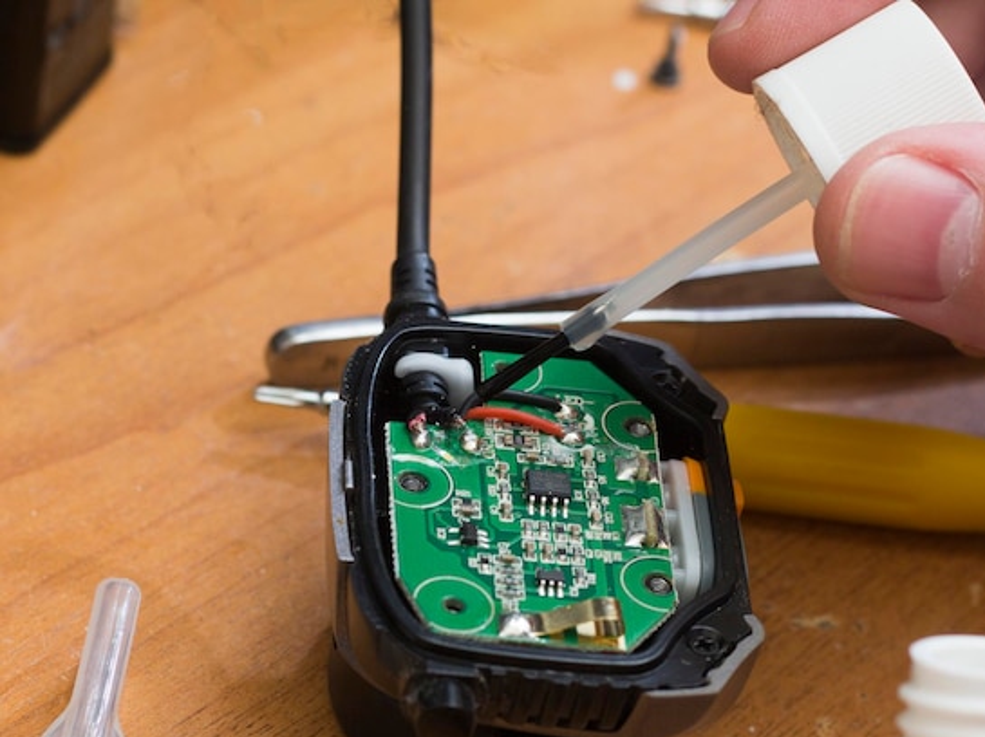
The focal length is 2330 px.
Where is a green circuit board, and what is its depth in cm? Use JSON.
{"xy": [537, 515], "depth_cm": 24.0}
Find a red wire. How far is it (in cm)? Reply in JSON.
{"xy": [517, 419], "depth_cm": 24.9}
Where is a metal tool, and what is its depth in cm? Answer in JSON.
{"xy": [673, 318], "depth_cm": 29.2}
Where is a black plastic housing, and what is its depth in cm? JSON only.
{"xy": [521, 687], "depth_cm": 22.2}
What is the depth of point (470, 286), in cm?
31.1
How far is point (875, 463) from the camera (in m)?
0.279
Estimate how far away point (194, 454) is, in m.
0.280
